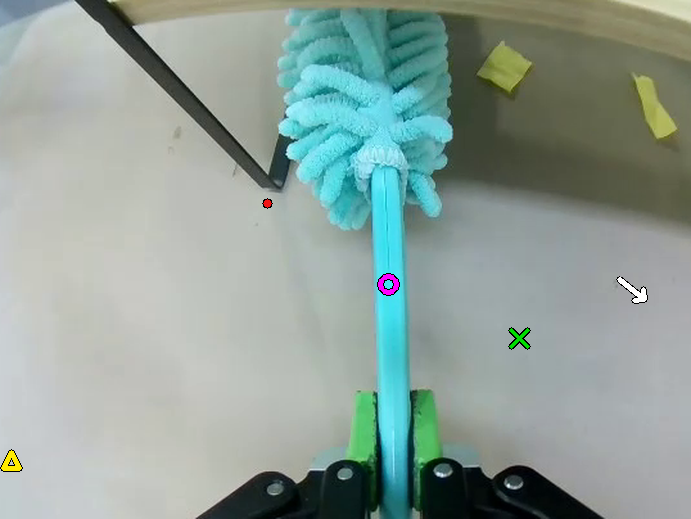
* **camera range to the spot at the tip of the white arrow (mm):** 212
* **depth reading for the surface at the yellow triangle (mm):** 281
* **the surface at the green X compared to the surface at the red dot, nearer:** surface at the green X
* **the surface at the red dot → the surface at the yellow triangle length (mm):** 298
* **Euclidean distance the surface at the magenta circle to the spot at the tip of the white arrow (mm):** 169
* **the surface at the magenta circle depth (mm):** 134
